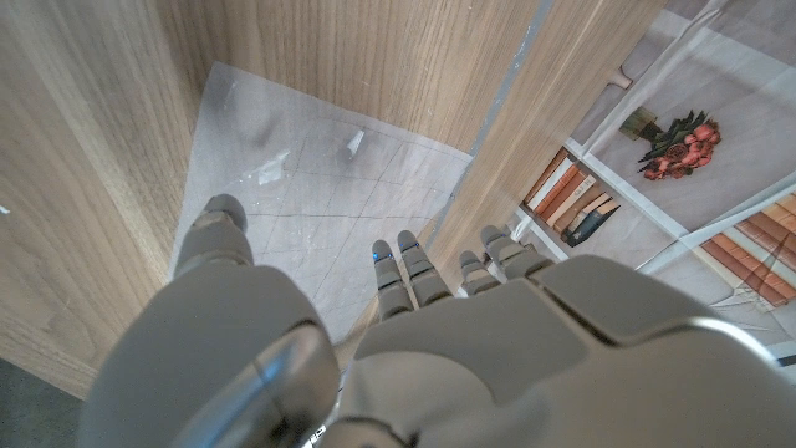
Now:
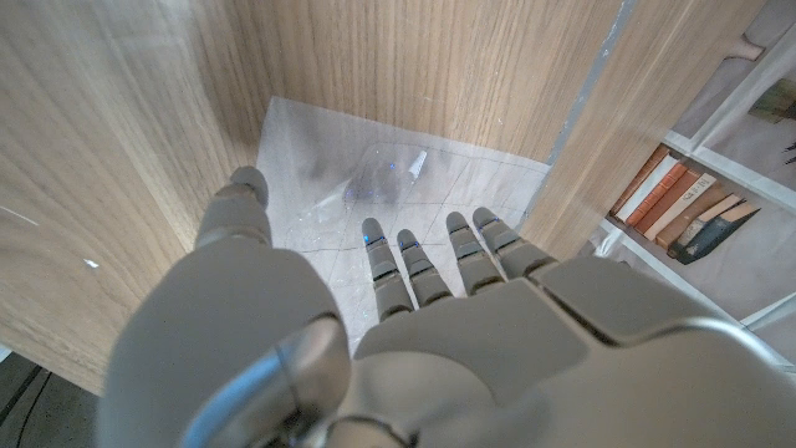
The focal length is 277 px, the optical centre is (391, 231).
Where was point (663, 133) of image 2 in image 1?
[564, 139]
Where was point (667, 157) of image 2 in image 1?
[566, 159]
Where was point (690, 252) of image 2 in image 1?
[576, 237]
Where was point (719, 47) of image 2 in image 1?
[604, 74]
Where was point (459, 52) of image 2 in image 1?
[394, 46]
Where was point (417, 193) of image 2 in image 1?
[354, 168]
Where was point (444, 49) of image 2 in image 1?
[380, 41]
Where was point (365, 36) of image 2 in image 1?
[307, 19]
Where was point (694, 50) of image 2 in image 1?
[585, 73]
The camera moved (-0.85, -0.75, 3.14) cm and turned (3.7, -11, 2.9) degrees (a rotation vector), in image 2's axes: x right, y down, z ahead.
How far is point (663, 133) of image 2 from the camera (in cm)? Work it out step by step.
In image 1: (564, 139)
Lens distortion: small, but non-square pixels can throw off triangulation
Depth ≈ 41.8 cm
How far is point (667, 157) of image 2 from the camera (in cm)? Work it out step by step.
In image 1: (566, 159)
Lens distortion: small
With the camera's turn undone = (566, 159) rotated by (-3.7, 11, -2.9) degrees = (643, 157)
Disparity in x = 643 - 667 = -24 px
Pixels from centre = 643 - 391 = 252 px
Depth = (focal length × move right - pixels from centre × move ahead) / disparity = (277 × (-0.85) - 252 × 3.14) / (-24) = (-235.45 - 791.28) / (-24) = -1026.73 / (-24) = 42.8 cm
